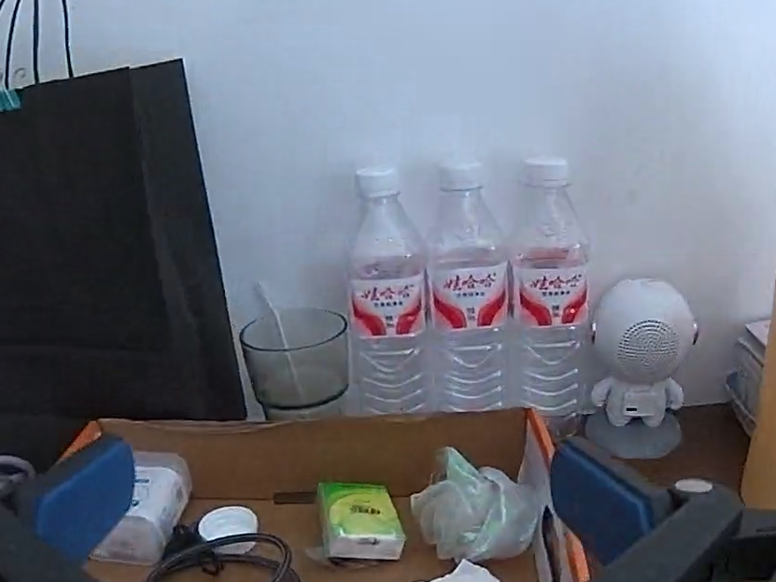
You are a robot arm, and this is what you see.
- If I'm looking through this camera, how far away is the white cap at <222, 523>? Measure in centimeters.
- 46.1 cm
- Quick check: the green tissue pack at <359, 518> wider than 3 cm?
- Yes
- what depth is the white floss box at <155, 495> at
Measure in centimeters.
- 45.7 cm
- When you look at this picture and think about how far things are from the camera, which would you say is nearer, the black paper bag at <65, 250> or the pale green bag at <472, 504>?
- The pale green bag
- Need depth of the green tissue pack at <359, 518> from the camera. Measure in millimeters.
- 439 mm
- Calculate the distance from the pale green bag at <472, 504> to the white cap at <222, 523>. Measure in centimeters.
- 17.7 cm
